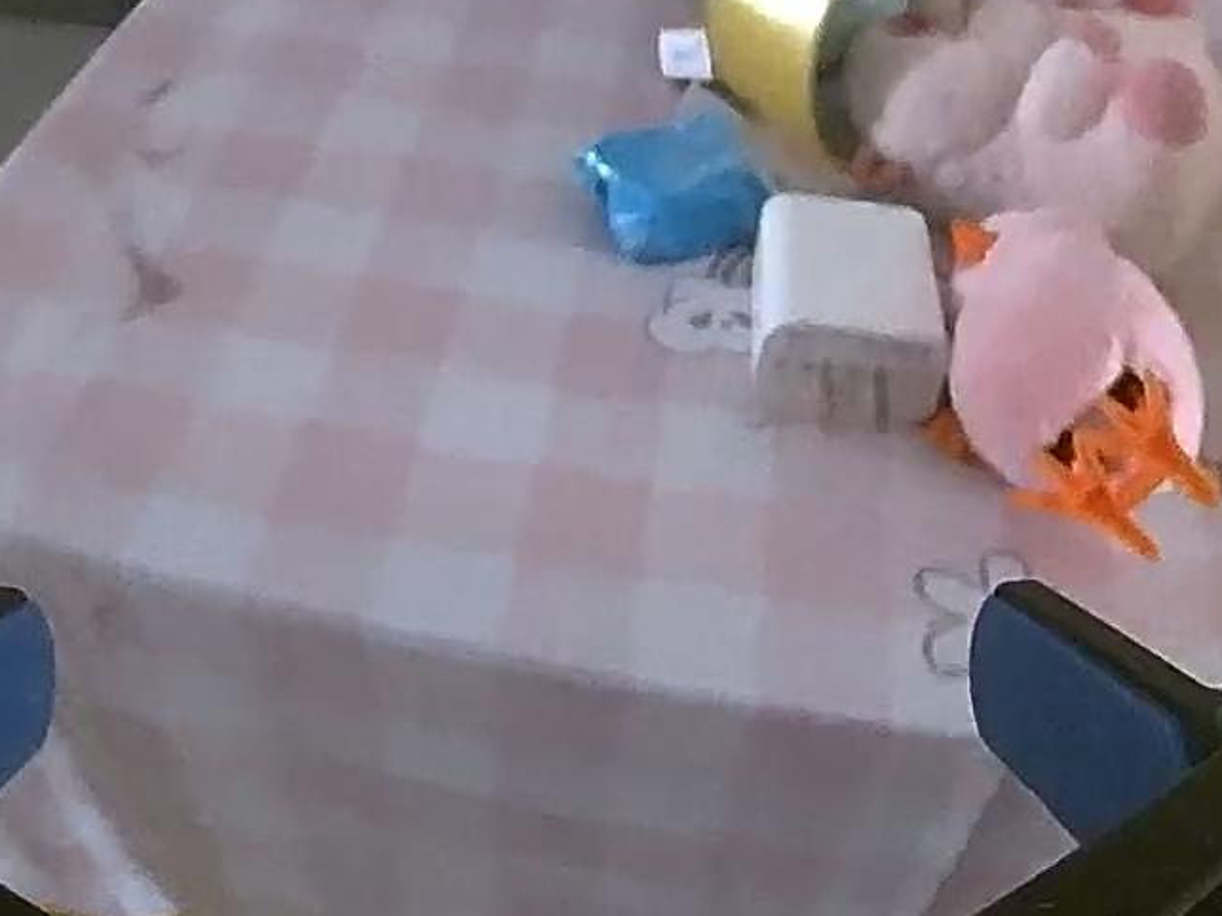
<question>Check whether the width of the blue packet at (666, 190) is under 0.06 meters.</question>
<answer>Yes</answer>
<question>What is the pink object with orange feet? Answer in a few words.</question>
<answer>A toy bird</answer>
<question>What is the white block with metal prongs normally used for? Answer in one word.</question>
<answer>Charging</answer>
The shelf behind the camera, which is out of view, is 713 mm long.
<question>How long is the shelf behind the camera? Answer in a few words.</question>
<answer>713 mm</answer>
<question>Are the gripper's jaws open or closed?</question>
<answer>The gripper's jaws are open.</answer>
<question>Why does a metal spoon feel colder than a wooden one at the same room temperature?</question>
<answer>Metal conducts heat away from your hand faster than wood does.</answer>
